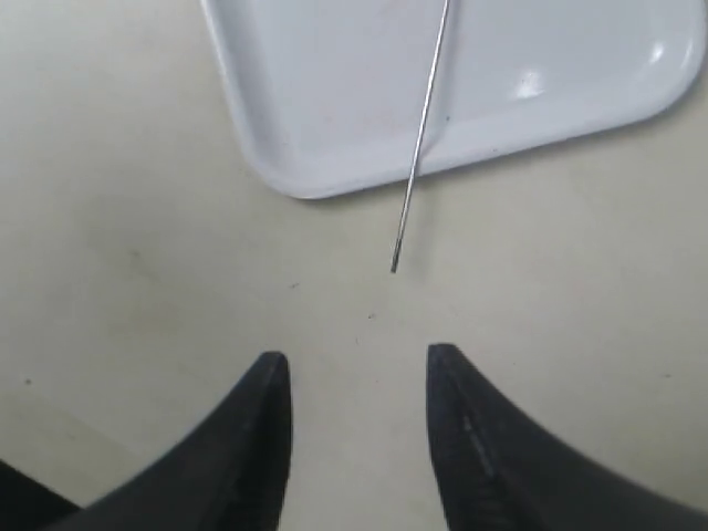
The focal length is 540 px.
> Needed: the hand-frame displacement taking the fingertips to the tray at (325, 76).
Left: 1.1 cm, up: 5.9 cm, forward: 14.5 cm
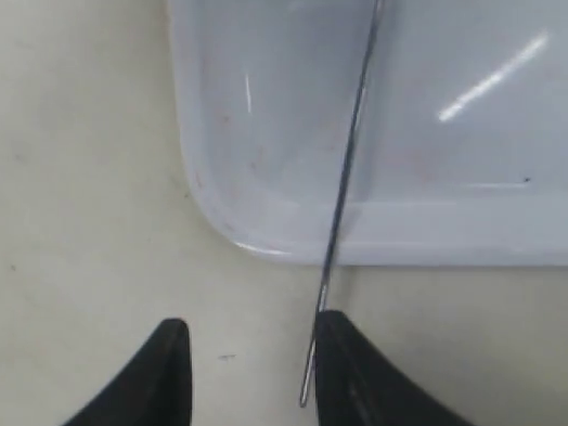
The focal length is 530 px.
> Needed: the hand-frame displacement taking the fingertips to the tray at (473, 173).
Right: 5.9 cm, up: 3.4 cm, forward: 3.5 cm
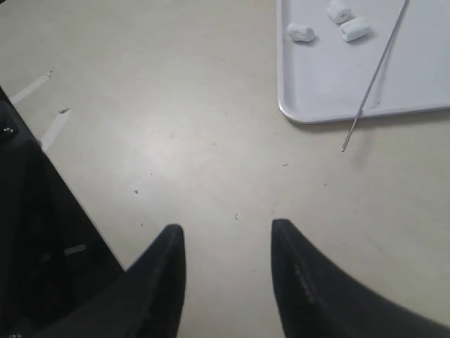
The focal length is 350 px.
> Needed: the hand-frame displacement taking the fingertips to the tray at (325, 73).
Right: 10.7 cm, up: 2.7 cm, forward: 26.6 cm
